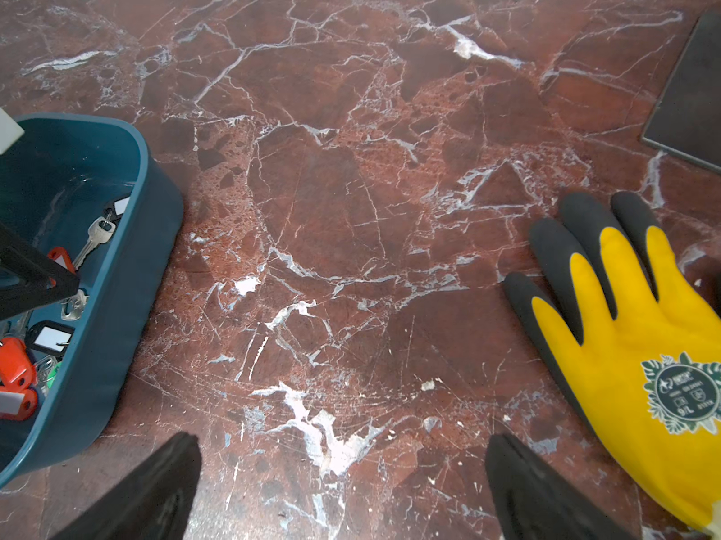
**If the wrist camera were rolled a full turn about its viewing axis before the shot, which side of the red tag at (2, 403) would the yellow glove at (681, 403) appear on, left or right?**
right

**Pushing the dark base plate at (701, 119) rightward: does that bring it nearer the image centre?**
no

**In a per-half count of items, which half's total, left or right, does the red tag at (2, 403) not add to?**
right

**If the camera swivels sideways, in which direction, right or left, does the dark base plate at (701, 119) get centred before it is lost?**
right

